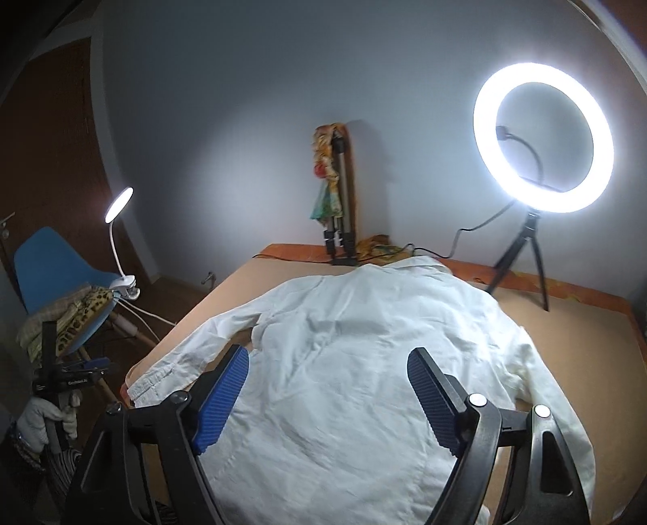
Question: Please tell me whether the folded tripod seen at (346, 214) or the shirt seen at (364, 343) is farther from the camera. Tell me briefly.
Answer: That's the folded tripod.

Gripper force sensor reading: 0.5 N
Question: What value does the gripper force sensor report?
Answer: 0.5 N

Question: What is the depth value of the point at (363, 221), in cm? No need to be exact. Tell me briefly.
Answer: Looks like 63 centimetres.

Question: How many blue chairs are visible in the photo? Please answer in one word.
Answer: One

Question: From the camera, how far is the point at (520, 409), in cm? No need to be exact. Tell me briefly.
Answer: Roughly 24 centimetres from the viewpoint.

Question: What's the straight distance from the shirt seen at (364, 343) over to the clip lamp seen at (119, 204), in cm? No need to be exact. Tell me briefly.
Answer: Around 64 centimetres.

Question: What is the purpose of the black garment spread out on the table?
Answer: The garment is white, not black.

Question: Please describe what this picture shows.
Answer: A white long-sleeved garment lies spread on a table in front of a pair of black gripper fingers with blue pads, with a lit ring light on a tripod behind it and a blue chair and a small lamp to the left.

